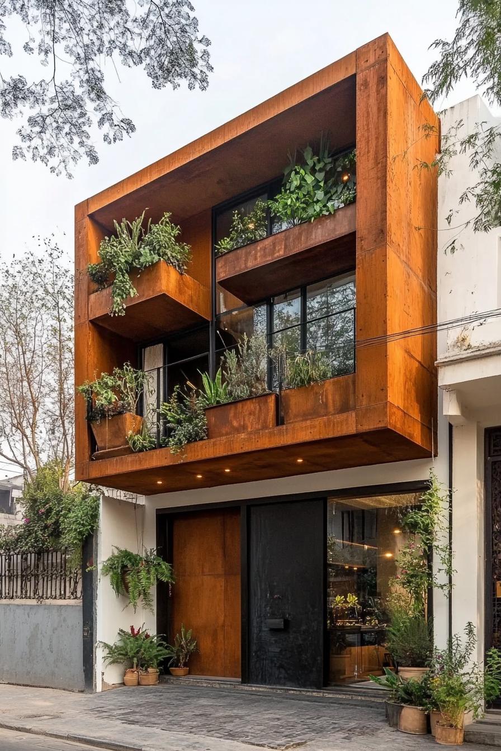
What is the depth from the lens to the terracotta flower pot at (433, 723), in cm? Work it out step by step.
Edges: (434, 710), (434, 736)
Actual span across the line of sight ~ 32.6 cm
Span in pixels = 736 - 710 = 26 px
Focal length ~ 800 px
Depth = focal length * actual span / span in pixels = 800 * 32.6 / 26 = 1003.1 cm
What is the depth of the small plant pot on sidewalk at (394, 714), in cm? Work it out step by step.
Edges: (393, 701), (393, 727)
Actual span across the line of sight ~ 34.2 cm
Span in pixels = 727 - 701 = 26 px
Depth = focal length * actual span / span in pixels = 800 * 34.2 / 26 = 1052.3 cm
